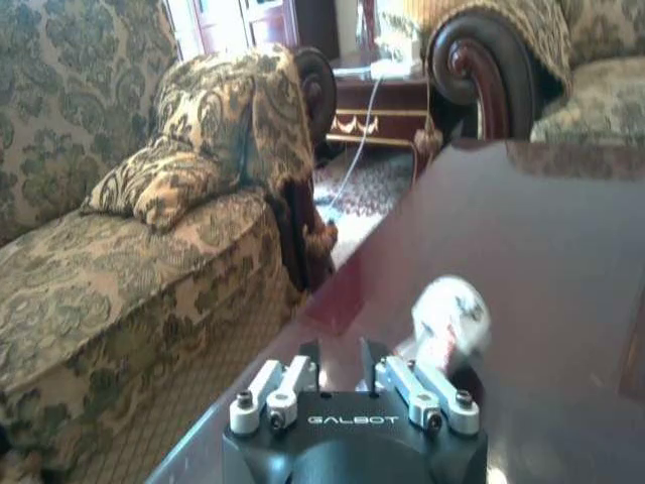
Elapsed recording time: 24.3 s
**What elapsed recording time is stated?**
24.3 s

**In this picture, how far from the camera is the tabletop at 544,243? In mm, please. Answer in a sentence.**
Its depth is about 375 millimetres.

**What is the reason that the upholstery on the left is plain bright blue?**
It is not blue; it is patterned in beige and green.

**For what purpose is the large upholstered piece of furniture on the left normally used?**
Sitting or reclining

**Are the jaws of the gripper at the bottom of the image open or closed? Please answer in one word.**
Open

